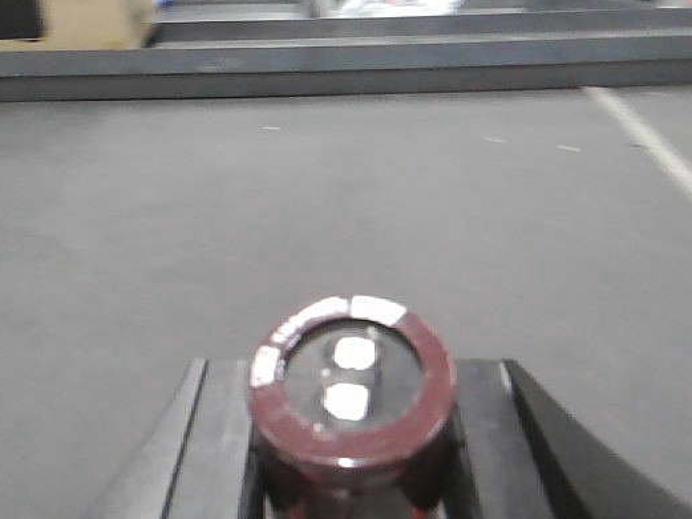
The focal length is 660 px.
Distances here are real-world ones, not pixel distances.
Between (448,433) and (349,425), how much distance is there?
0.014m

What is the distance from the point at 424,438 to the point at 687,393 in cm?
47.6

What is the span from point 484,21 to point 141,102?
0.598 m

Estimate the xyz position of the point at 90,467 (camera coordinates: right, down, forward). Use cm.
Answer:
(-17.1, 14.0, 45.2)

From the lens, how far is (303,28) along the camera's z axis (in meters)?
1.162

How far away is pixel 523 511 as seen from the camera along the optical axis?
79 mm

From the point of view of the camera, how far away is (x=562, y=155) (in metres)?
0.802

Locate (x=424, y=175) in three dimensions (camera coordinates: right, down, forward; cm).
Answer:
(9.2, -9.9, 76.9)

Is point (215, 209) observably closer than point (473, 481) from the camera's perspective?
No

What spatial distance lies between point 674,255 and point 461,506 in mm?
626

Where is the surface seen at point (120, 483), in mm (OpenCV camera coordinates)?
(-28, 28, 85)

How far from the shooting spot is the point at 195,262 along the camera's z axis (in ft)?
2.094

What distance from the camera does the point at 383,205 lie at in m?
0.717

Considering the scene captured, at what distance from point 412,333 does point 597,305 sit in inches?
20.44

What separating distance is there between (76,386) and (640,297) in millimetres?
478

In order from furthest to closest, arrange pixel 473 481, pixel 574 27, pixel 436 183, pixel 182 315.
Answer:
pixel 574 27
pixel 436 183
pixel 182 315
pixel 473 481

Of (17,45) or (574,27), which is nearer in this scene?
(17,45)

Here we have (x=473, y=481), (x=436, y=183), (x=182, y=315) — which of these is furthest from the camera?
(x=436, y=183)

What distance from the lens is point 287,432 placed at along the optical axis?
0.090 meters

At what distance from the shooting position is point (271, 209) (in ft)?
2.348

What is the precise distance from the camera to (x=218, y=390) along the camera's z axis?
3.96 inches

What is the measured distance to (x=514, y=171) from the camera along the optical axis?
0.774 meters

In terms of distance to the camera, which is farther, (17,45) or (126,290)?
(17,45)
